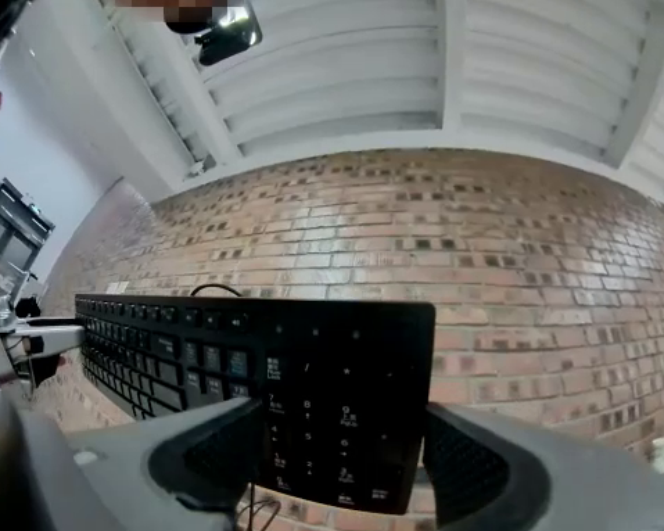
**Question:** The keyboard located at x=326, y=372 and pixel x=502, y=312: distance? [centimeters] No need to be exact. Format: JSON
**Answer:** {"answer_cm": 57}

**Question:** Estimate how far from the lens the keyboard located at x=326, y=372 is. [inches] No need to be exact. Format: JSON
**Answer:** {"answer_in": 3}

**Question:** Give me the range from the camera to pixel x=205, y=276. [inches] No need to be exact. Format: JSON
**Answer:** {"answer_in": 30}

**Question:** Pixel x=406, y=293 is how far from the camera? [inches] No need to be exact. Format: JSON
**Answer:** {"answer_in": 21}

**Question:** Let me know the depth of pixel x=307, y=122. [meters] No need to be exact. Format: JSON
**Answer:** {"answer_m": 1.39}

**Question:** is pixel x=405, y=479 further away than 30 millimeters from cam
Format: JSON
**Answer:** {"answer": true}

